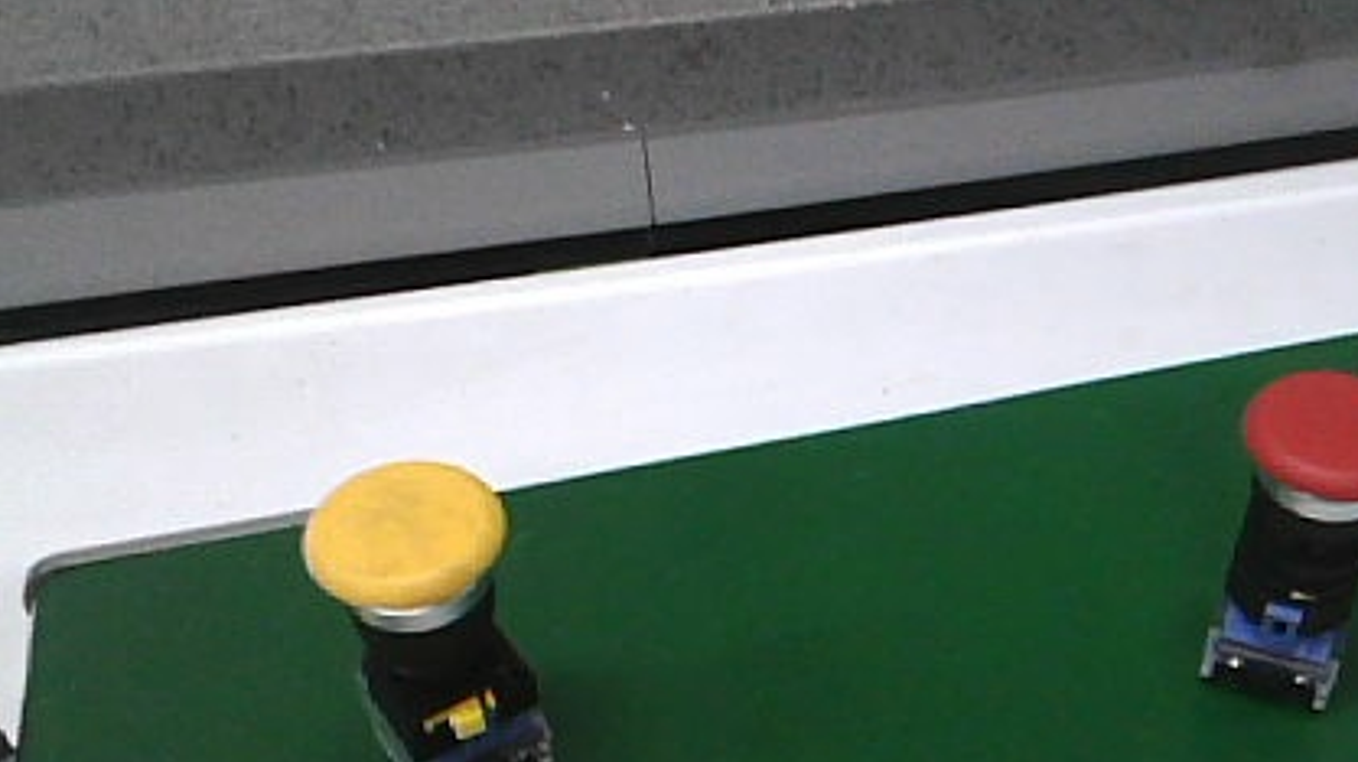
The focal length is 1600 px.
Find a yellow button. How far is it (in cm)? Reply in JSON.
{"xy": [408, 532], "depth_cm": 31.2}
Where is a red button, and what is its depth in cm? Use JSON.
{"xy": [1333, 434], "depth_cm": 33.9}
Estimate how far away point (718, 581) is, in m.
0.409
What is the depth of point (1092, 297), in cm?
60.1
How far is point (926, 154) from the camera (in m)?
0.610
